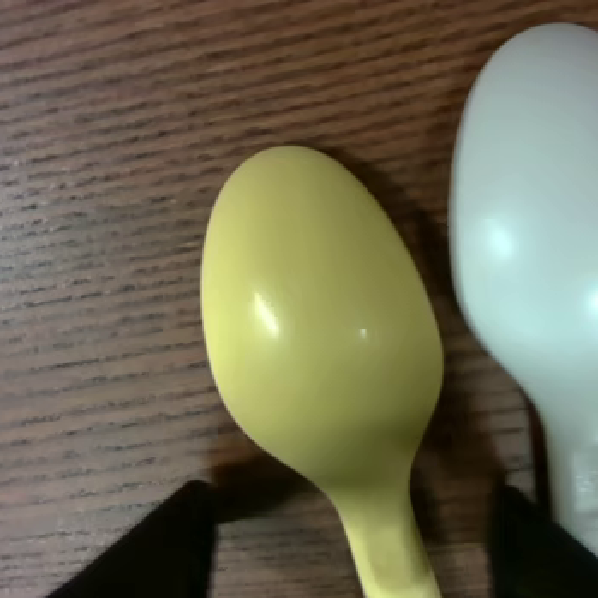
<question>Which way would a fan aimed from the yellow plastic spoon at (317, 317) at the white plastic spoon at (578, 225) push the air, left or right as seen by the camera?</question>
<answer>Right</answer>
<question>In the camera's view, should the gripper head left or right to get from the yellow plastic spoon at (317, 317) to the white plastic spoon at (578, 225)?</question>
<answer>Right</answer>
